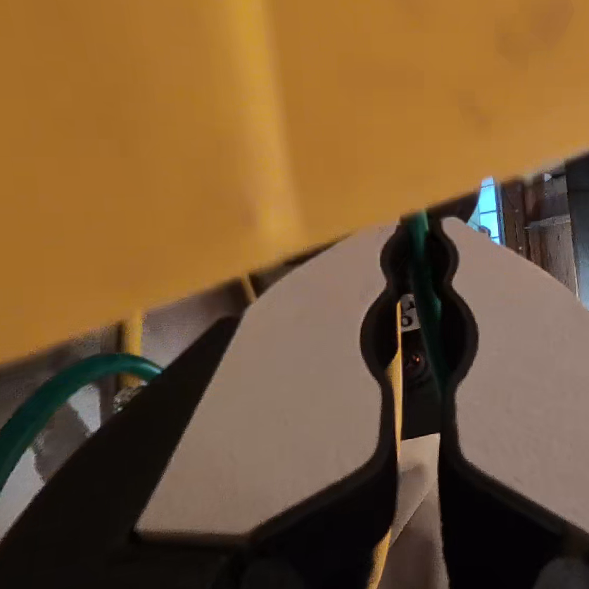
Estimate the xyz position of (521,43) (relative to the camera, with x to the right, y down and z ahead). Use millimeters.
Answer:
(14, -16, 33)

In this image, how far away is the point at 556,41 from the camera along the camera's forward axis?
3.3cm

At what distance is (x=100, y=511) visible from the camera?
7.3cm

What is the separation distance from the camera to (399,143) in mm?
35

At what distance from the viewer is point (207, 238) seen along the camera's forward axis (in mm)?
36

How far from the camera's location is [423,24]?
32 millimetres

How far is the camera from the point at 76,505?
7.5 centimetres

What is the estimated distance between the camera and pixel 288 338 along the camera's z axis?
93 millimetres

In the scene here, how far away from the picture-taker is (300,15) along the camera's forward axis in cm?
3.2

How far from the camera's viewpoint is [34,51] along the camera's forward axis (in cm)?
3.2
